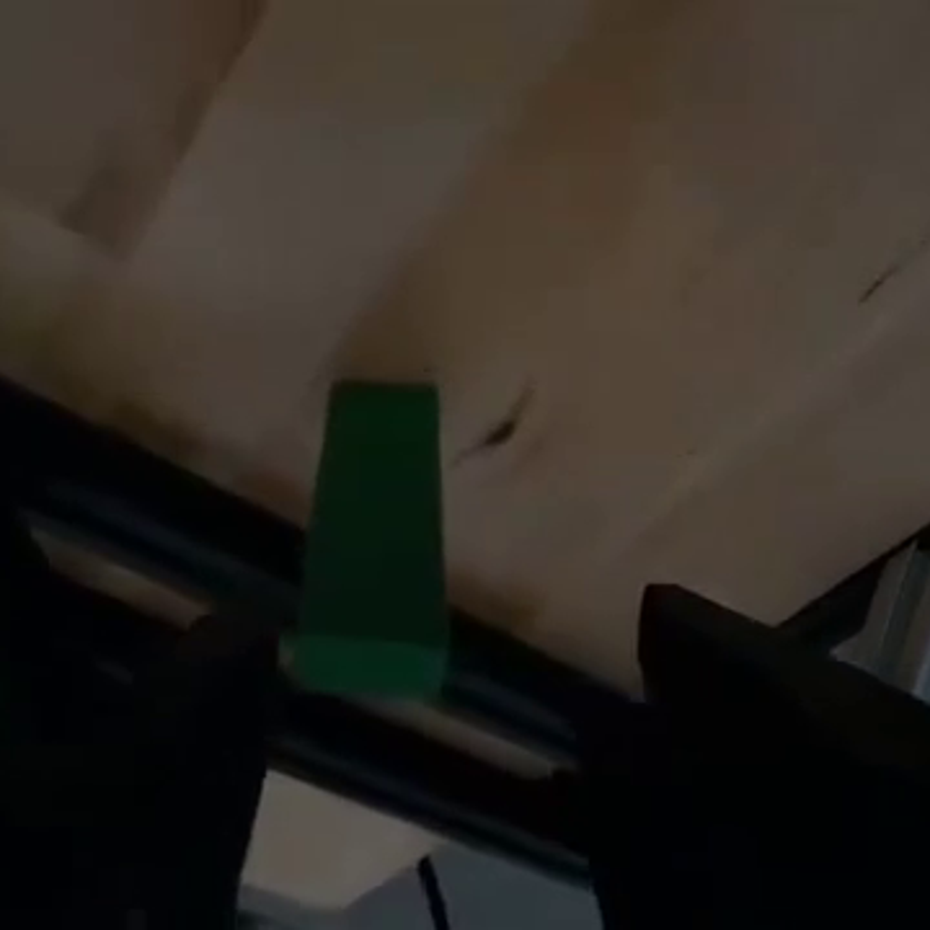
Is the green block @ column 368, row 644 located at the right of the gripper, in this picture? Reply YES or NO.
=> NO
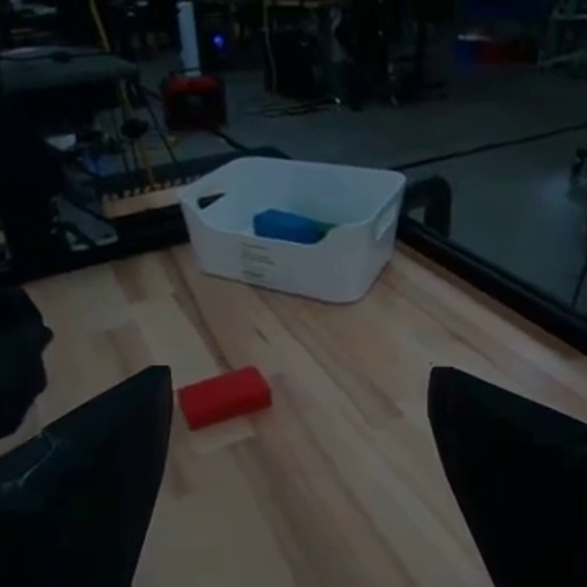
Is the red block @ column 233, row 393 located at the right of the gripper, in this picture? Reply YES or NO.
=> NO
